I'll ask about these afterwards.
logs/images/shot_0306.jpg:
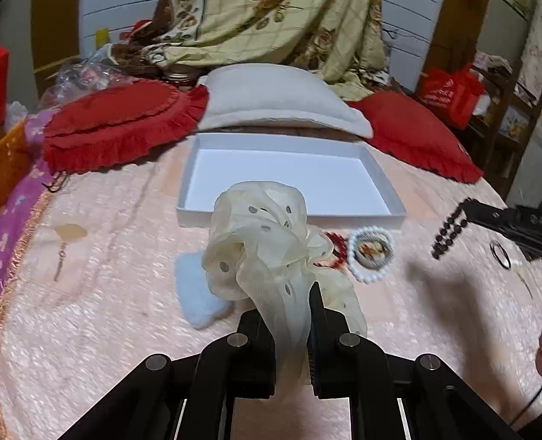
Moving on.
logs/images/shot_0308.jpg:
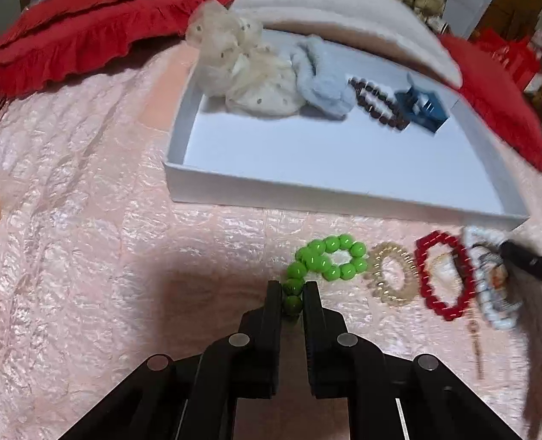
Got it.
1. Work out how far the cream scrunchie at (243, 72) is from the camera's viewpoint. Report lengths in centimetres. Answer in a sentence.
The cream scrunchie at (243, 72) sits about 17.1 centimeters away.
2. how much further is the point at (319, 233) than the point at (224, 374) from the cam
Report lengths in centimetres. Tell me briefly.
Roughly 9.5 centimeters.
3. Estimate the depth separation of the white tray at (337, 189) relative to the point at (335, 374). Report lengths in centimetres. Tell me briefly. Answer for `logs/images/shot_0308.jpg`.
About 7.4 centimeters.
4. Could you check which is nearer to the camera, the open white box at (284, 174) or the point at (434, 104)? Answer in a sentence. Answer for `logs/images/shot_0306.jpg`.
The open white box at (284, 174) is closer.
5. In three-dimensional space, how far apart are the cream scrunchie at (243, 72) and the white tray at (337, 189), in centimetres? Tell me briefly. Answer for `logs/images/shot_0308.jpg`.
Somewhere around 11.2 centimeters.
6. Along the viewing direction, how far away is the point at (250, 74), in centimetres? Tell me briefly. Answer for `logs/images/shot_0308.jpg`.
About 17.6 centimeters from the camera.
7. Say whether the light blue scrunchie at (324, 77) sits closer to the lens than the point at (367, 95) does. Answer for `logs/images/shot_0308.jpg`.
Yes
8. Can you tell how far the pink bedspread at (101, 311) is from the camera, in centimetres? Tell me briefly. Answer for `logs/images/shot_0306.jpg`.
Roughly 23.8 centimeters from the viewpoint.
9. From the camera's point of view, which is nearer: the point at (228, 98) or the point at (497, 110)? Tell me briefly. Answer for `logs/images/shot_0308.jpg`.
The point at (228, 98).
